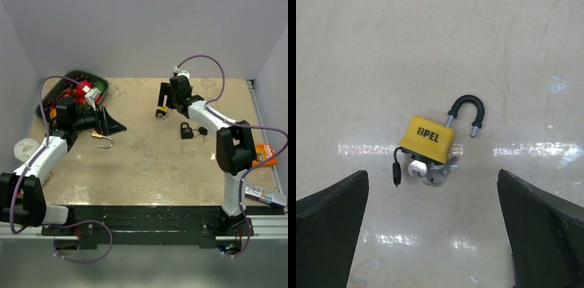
Query: Estimate the depth separation of the spot at (563, 40) relative to the spot at (301, 203). No need to be exact.
Result: Seen from the camera, the spot at (563, 40) lies further off than the spot at (301, 203) by about 15 centimetres.
Query: Where along the depth axis is the yellow padlock at (428, 140), counting from the camera? No need to be exact.
Result: The camera depth at the yellow padlock at (428, 140) is 22 centimetres.
Query: Is the silver key at (433, 171) in excess of 40 centimetres from the lens? (yes/no)
Result: no
Query: Estimate how far from the lens the spot at (398, 271) is. No need to be exact.
Result: From the viewpoint of this photo, the spot at (398, 271) is 25 centimetres away.
